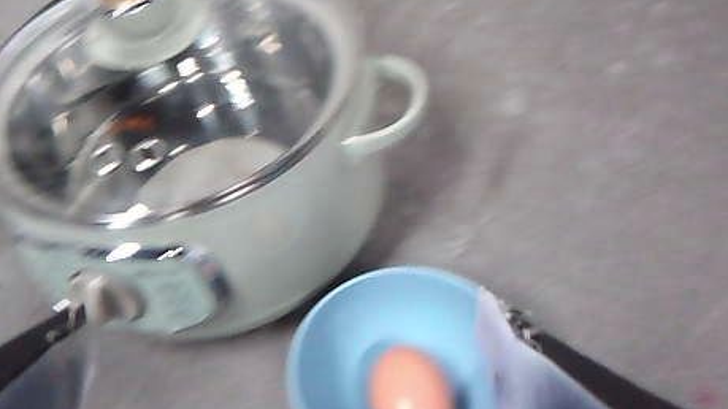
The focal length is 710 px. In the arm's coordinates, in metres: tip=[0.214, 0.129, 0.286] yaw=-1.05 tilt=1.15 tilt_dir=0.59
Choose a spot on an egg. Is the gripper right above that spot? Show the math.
Egg: at (413, 395)
Going straight down, the gripper lands: below the image
Offset right in the image ≈ 0.032 m
Offset up in the image ≈ 0.105 m
Image right, in the arm's axes = (cos(yaw), sin(yaw)) = (cos(-1.05), sin(-1.05)) = (0.498, -0.867)
Image up, in the arm's axes = (-sin(yaw), cos(yaw)) = (0.867, 0.498)
Move = offset right * image right + offset up * image up = 0.032 * (0.498, -0.867) + 0.105 * (0.867, 0.498) = (0.107, 0.025) m
New position = tip + move = (0.214, 0.129) + (0.107, 0.025) = (0.321, 0.154) m
Length of the move = sqrt(0.107^2 + 0.025^2) = 0.110 m
Lined up (within 0.02 m)? 0.110 >= 0.02, so no
